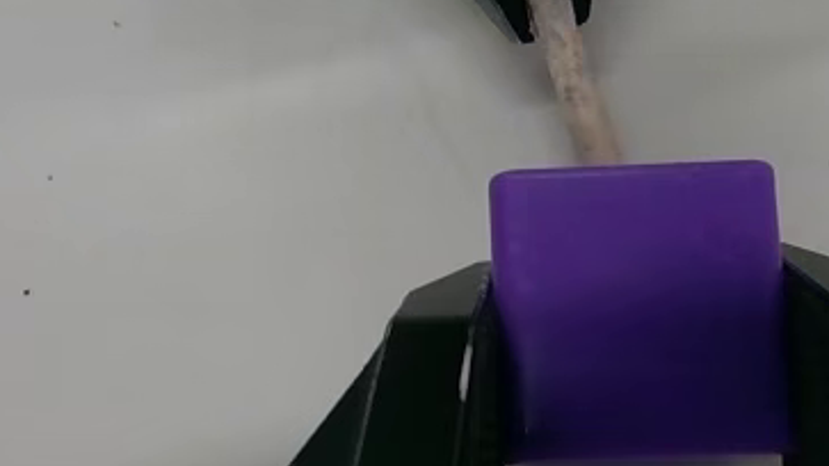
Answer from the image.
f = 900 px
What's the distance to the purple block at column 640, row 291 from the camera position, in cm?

approx. 8.3 centimetres

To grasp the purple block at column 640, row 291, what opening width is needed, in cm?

approx. 2.6 centimetres

